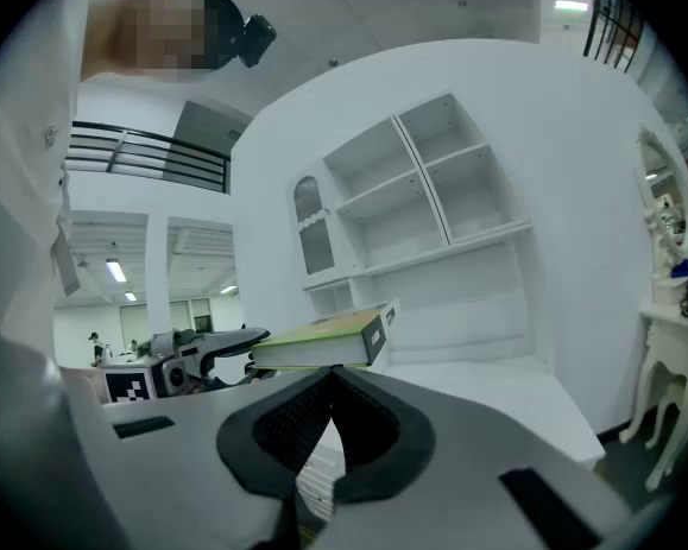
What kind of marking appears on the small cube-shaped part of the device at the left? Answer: A black and white square marker pattern
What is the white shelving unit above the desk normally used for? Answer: It is normally used for storing and displaying books and other items.
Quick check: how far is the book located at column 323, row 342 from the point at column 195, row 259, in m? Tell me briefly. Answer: Estimated: 3.9 metres.
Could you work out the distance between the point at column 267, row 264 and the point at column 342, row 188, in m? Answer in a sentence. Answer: They're about 1.0 metres apart.
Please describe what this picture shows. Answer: A fisheye view past a gripper's dark jaws shows a thick book with a green and yellow cover held near a second gripper-like device, in front of a white desk with an empty shelving unit, while a person stands at the left.
